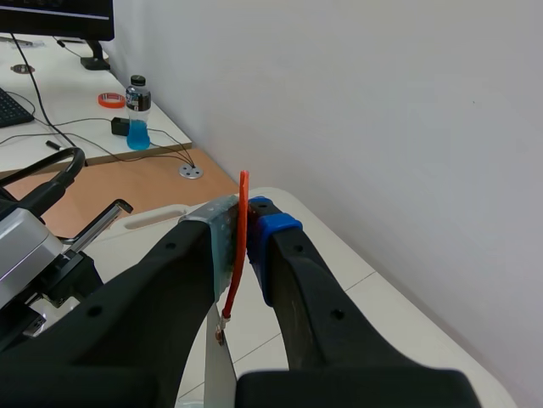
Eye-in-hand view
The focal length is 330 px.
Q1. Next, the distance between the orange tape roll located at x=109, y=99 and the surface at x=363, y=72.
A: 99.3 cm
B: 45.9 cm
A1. A

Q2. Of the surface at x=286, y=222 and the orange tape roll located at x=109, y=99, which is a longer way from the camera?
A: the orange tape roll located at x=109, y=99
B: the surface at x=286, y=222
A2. A

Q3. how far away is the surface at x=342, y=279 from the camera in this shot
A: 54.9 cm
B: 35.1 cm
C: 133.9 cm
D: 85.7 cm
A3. A

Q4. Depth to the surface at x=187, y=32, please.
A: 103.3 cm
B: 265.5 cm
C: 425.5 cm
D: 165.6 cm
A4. A

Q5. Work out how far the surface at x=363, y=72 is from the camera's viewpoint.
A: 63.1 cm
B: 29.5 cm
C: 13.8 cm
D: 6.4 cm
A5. A

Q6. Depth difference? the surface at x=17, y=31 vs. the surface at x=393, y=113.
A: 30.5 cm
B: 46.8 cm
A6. B

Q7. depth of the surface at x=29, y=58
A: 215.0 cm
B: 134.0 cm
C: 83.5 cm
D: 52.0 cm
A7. B

